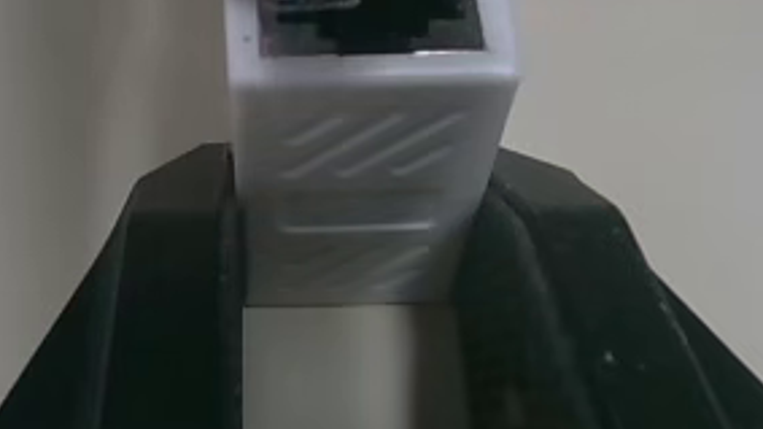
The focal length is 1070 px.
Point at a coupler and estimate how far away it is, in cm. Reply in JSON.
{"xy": [370, 136], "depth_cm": 7.6}
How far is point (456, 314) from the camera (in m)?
0.092
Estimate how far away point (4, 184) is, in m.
0.107
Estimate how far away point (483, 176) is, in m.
0.080
